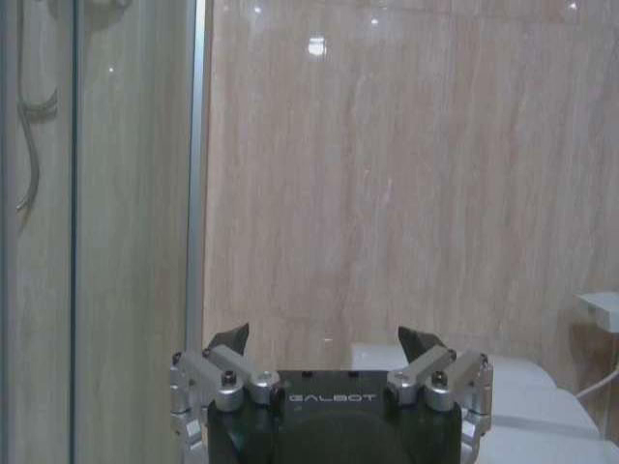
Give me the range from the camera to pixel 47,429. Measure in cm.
83.9 cm.

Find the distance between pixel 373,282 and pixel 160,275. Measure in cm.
52.7 cm.

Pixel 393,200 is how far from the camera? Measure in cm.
79.3 cm.

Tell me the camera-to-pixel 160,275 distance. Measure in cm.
76.2 cm.

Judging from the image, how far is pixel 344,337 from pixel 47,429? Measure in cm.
80.7 cm.

